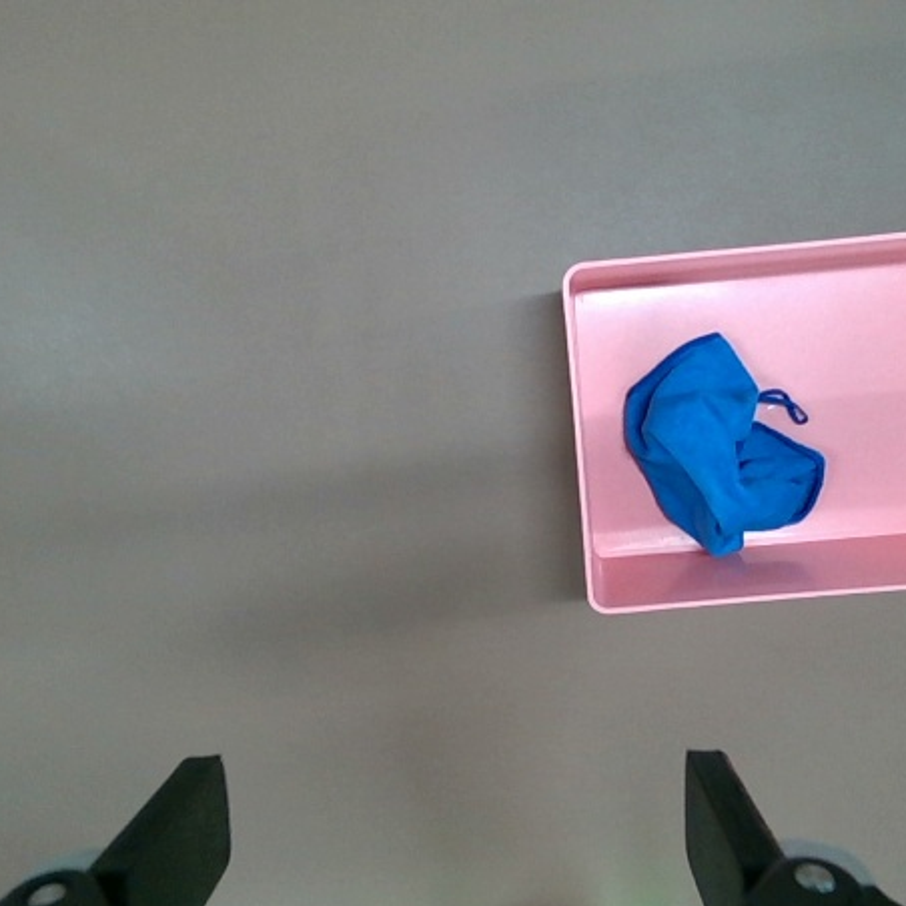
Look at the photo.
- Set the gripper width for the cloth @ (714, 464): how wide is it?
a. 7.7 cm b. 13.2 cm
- b
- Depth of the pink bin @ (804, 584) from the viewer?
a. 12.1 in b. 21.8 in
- b
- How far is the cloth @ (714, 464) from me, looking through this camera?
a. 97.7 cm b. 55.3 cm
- b
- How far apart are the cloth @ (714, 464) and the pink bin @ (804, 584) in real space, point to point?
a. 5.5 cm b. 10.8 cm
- b
